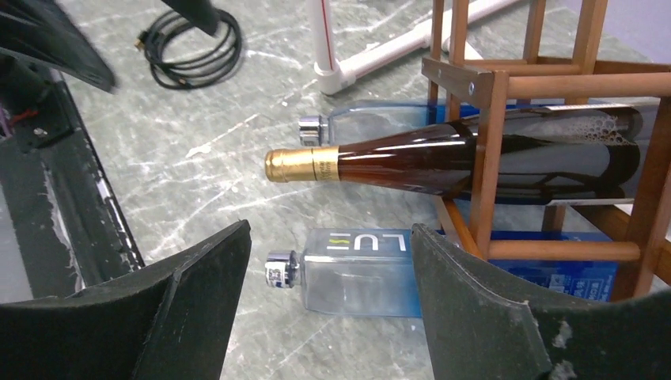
(1) After a left-right flip of the image, is the gold cap at (308, 164) to the right or left of the dark wine bottle at (574, 146)?
Solution: right
(2) From the camera's view, which of right or left makes the statement 'the dark wine bottle at (574, 146) lies to the ___ of the gold cap at (308, 164)' true?
Solution: right
